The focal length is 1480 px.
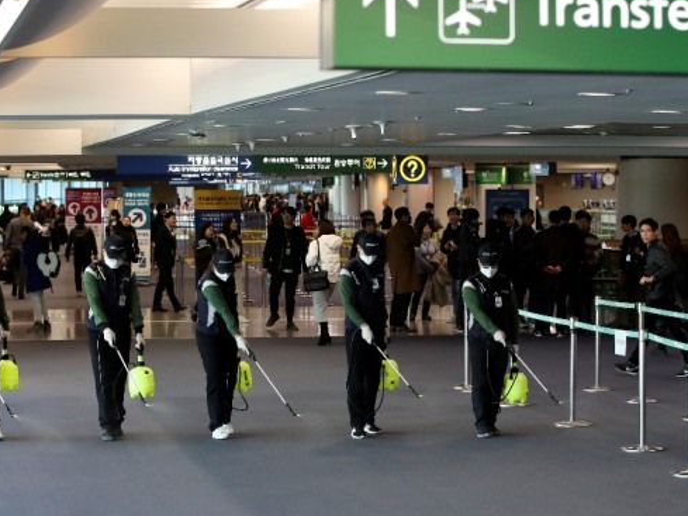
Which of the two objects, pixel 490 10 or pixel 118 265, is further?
pixel 118 265

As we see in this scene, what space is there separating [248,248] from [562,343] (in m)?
19.1

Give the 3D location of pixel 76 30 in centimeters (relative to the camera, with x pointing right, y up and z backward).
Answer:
(-215, 184, -1191)

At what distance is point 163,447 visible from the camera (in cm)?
1289

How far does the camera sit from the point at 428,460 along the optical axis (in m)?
12.3

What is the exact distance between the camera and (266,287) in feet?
102

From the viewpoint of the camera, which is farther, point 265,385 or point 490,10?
point 265,385

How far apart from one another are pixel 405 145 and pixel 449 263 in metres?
3.61

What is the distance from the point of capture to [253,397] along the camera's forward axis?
52.3ft

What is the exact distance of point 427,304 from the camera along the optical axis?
25084 mm

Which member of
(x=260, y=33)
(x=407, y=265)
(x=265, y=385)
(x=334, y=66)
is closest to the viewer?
(x=334, y=66)

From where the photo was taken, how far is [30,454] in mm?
12592

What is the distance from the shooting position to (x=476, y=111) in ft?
54.1

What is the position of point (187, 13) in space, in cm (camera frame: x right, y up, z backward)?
(-127, 198, -1200)

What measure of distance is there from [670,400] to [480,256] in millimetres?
3623

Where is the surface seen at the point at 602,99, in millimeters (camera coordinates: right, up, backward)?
(2438, 1498, -14042)

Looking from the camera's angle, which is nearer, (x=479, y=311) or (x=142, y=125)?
(x=479, y=311)

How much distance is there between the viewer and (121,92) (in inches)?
627

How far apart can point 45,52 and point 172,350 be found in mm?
9027

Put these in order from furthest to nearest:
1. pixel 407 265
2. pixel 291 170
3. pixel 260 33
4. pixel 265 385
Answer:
pixel 291 170, pixel 407 265, pixel 265 385, pixel 260 33

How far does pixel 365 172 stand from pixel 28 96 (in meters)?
13.1

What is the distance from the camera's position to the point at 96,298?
43.1ft

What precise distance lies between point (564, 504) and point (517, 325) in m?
3.07
